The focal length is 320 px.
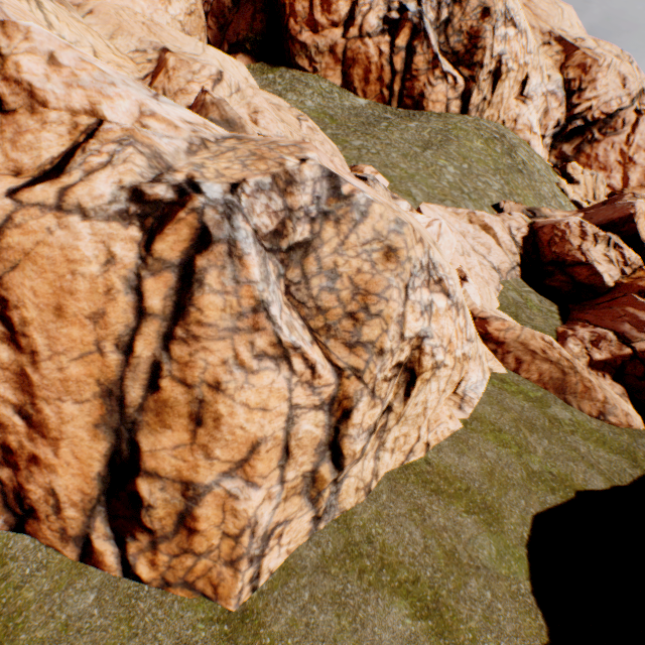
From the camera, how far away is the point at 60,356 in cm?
614

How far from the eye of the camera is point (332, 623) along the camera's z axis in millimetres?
6676

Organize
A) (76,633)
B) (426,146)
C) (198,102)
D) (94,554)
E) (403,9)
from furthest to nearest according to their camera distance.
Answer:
(403,9) > (426,146) > (198,102) > (94,554) > (76,633)

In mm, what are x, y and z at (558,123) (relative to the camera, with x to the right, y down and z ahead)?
(36824, -31014, 50250)

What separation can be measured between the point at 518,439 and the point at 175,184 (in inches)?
508

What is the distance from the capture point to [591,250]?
67.4 feet

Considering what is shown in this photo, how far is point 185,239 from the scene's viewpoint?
5973mm

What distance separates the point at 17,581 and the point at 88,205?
24.5ft

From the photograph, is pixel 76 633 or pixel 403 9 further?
pixel 403 9

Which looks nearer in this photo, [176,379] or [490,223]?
[176,379]

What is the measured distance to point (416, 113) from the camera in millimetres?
38344

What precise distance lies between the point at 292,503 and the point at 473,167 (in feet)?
111

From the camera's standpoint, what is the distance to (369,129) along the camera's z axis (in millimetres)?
32000

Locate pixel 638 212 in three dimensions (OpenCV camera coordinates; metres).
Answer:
(20.37, -7.12, 20.80)

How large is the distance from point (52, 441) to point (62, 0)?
98.8ft

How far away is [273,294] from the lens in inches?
258

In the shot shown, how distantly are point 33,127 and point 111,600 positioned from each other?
9.71 m

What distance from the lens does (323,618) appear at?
6.71 metres

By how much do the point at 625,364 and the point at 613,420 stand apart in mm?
4326

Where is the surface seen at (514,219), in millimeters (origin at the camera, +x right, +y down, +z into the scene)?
(14064, -7567, 23625)

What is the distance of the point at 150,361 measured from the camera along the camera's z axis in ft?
20.1

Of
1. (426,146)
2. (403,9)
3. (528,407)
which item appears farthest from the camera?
(403,9)

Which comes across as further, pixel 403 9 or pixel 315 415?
pixel 403 9
